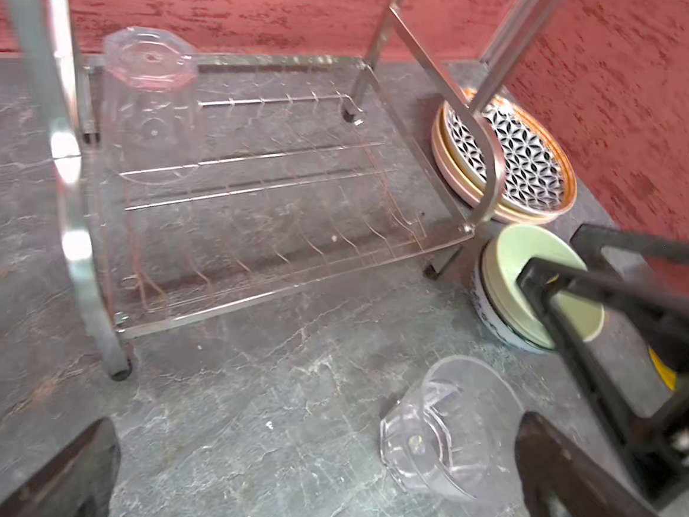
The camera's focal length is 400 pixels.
The left/right gap between the gripper fingers and the blue-floral bowl @ (484, 302) measures 0.163 m right.
For the fingertips to be even with the blue-floral bowl @ (484, 302), the arm must advance 0.238 m.
